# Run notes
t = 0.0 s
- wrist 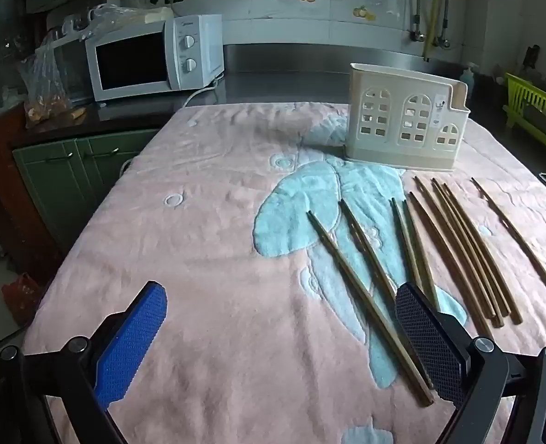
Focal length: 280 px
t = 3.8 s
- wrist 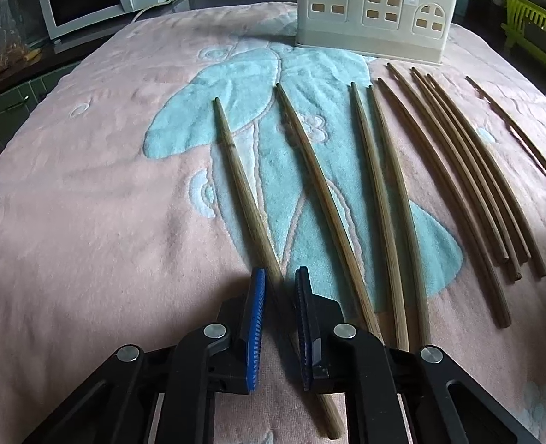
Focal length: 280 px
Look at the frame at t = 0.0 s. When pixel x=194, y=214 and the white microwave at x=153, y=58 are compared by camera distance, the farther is the white microwave at x=153, y=58.
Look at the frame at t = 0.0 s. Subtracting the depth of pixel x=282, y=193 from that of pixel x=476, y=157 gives 0.083 m.
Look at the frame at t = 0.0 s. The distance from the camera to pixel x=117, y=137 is 0.722 m.
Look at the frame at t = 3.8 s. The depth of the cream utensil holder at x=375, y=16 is 0.242 m.
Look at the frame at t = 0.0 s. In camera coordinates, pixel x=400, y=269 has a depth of 0.261 m.
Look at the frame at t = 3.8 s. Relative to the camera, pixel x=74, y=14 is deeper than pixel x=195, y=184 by 0.370 m.
